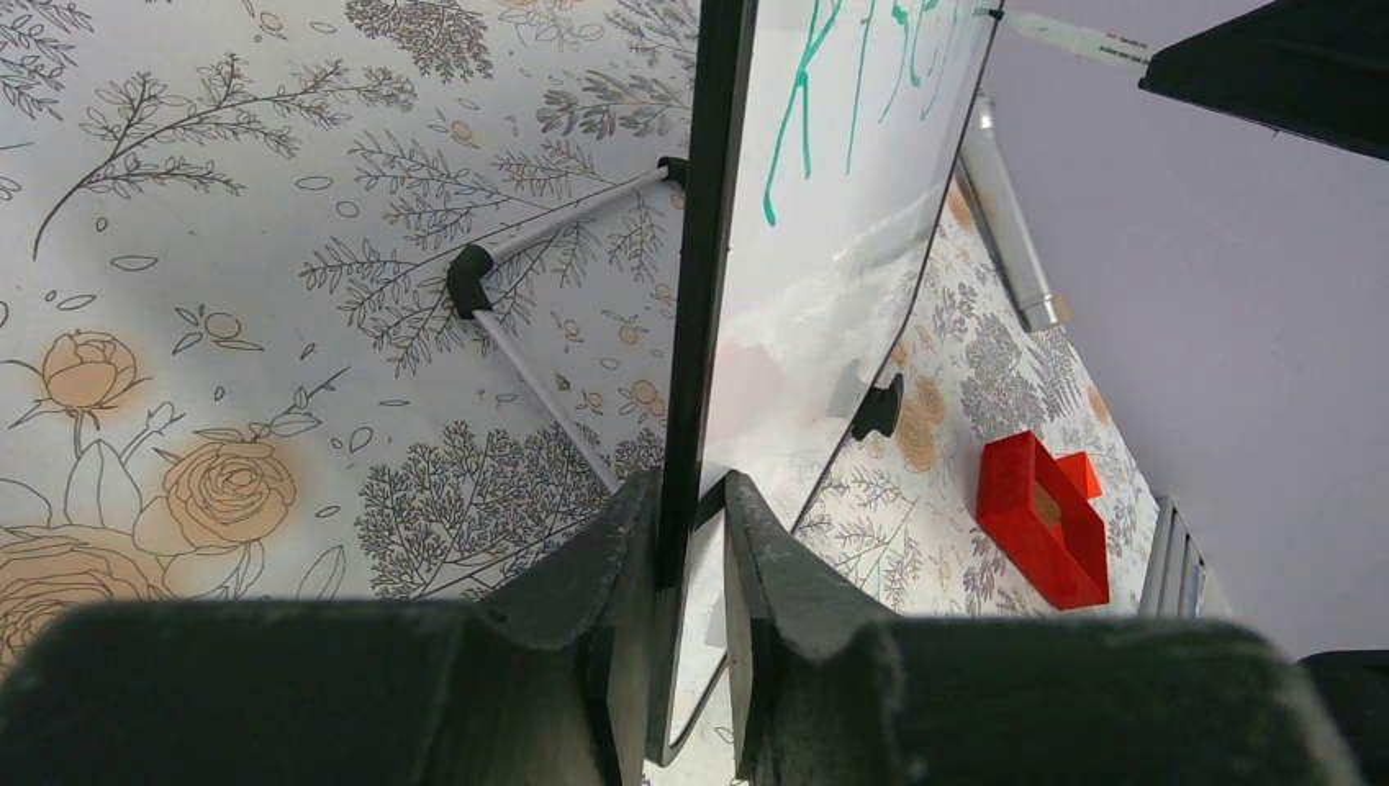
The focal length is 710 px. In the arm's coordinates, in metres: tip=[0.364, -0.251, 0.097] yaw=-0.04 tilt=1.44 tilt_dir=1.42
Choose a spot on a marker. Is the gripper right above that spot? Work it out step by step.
Marker: pixel (1086, 41)
Where the gripper would land: (497, 577)
Error right in the picture ≈ 0.130 m
Error up in the picture ≈ 0.195 m
Picture right, in the arm's axes = (cos(yaw), sin(yaw)) = (cos(-0.04), sin(-0.04)) = (0.999, -0.040)
Picture up, in the arm's axes = (-sin(yaw), cos(yaw)) = (0.040, 0.999)
Move = error right * picture right + error up * picture up = 0.130 * (0.999, -0.040) + 0.195 * (0.040, 0.999) = (0.138, 0.190) m
Target = tip + move = (0.364, -0.251) + (0.138, 0.190) = (0.502, -0.061) m
Length of the move = sqrt(0.138^2 + 0.190^2) = 0.235 m
Lined up (within 0.02 m)? 0.235 >= 0.02, so no
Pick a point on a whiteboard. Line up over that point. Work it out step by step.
Whiteboard: pixel (865, 69)
Where the gripper would land: (497, 577)
Error right in the picture ≈ -0.010 m, ignoring height (the point only appears right of the landing spot because of the viewpoint)
Error up in the picture ≈ 0.065 m
Picture right, in the arm's axes = (cos(yaw), sin(yaw)) = (cos(-0.04), sin(-0.04)) = (0.999, -0.040)
Picture up, in the arm's axes = (-sin(yaw), cos(yaw)) = (0.040, 0.999)
Move = error right * picture right + error up * picture up = -0.010 * (0.999, -0.040) + 0.065 * (0.040, 0.999) = (-0.007, 0.065) m
Target = tip + move = (0.364, -0.251) + (-0.007, 0.065) = (0.357, -0.186) m
Length of the move = sqrt((-0.007)^2 + 0.065^2) = 0.065 m
Lined up before moving (within 0.02 m)? 0.065 >= 0.02, so no
